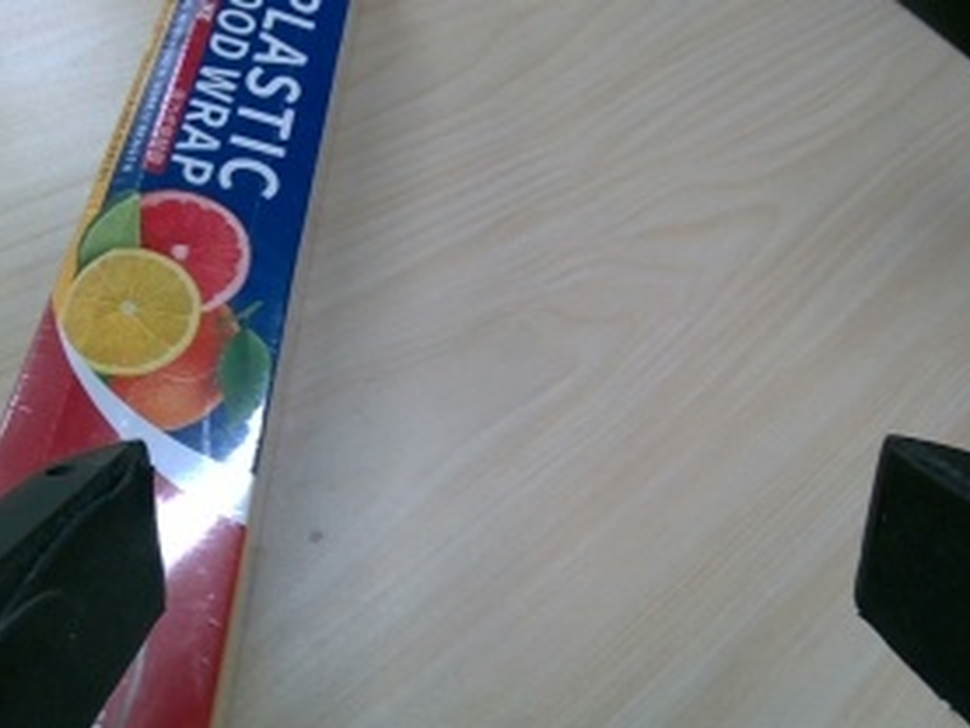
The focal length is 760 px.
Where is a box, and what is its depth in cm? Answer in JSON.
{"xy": [148, 369], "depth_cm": 15.6}
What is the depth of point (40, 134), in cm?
24.4
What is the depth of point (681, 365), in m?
0.25
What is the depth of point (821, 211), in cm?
30.4
